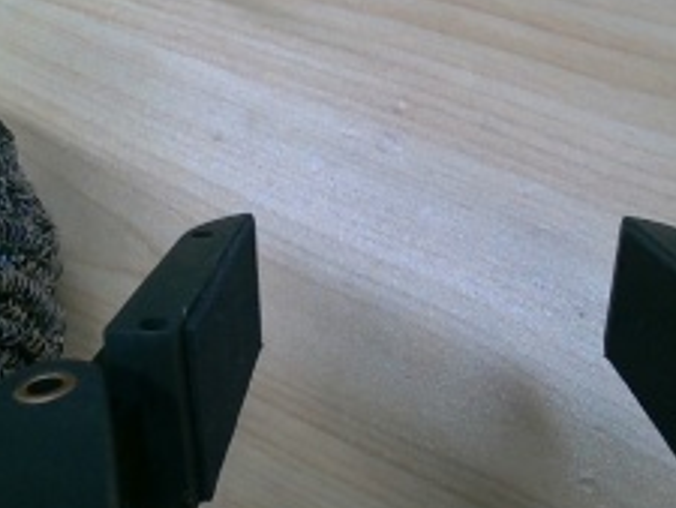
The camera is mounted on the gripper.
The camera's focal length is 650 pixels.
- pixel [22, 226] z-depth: 0.106 m.
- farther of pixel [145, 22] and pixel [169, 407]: Pixel [145, 22].
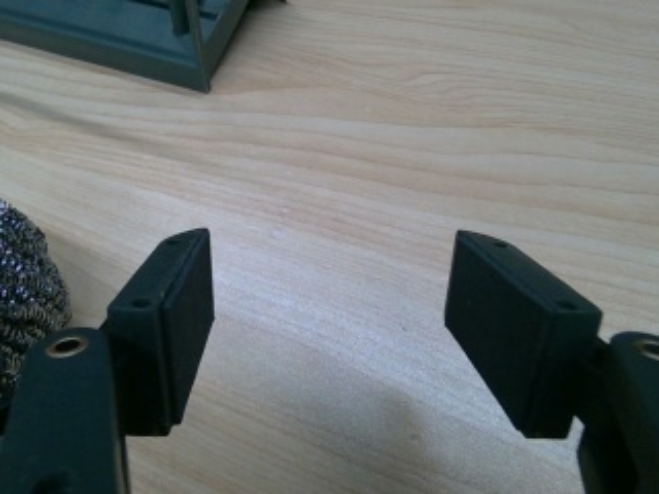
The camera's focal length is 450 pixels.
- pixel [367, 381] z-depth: 0.128 m.
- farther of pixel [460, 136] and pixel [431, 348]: Pixel [460, 136].
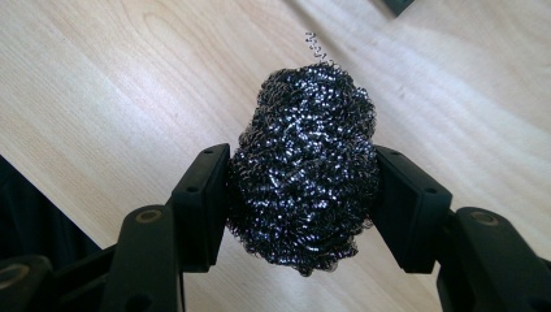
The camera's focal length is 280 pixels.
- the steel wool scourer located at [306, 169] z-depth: 0.077 m.
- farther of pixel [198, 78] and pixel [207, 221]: Pixel [198, 78].
